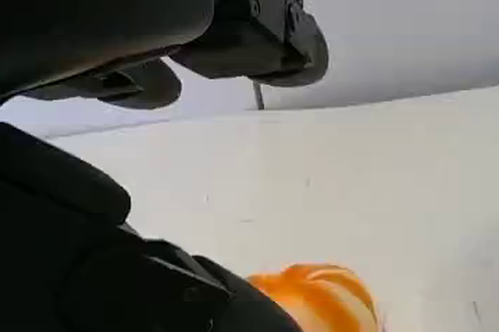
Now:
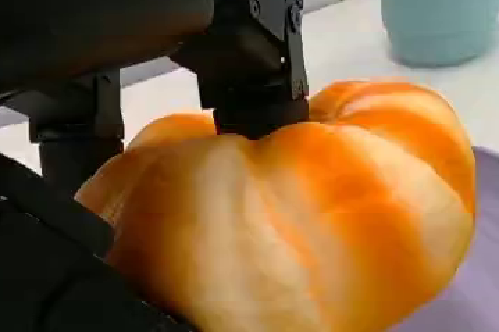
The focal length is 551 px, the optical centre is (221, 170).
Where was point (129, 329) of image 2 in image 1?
on the gripper
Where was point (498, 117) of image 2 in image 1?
out of view
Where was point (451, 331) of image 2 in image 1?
out of view
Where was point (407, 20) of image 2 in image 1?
out of view
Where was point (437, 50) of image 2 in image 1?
out of view
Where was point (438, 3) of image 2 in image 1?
out of view
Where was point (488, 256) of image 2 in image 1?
out of view
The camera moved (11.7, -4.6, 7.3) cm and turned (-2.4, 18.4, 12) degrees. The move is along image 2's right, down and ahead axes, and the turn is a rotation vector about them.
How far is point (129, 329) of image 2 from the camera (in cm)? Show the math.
In image 1: it moves with the camera, so can't triangulate
Estimated depth ≈ 9.3 cm
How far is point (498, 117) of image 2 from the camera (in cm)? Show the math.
In image 1: out of view, so can't triangulate
Estimated depth ≈ 29.3 cm
